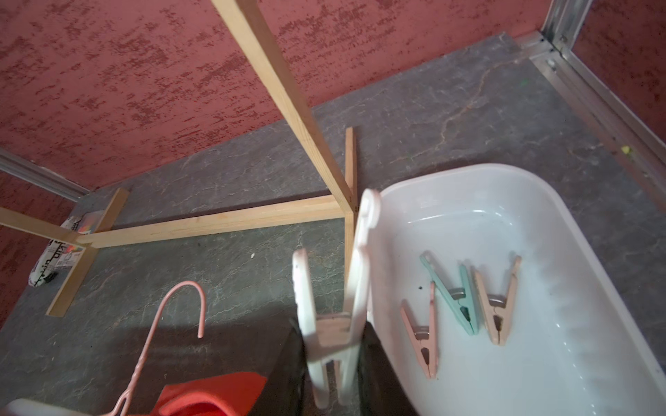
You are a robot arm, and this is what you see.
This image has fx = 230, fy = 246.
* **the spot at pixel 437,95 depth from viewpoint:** 37.4 cm.
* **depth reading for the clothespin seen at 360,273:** 8.3 cm.
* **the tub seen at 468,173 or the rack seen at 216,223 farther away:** The rack.
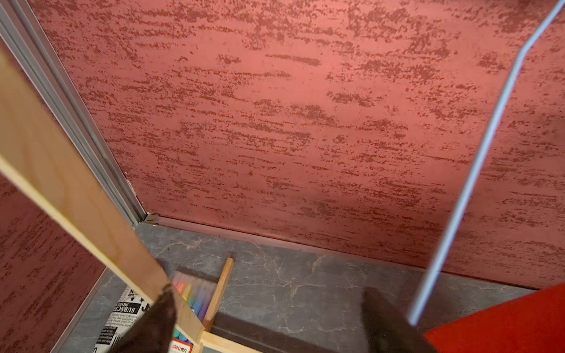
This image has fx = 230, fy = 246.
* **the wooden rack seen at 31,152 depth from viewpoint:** 9.1 cm.
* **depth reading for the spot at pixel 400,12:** 22.5 cm.
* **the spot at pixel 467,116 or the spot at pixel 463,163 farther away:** The spot at pixel 463,163.
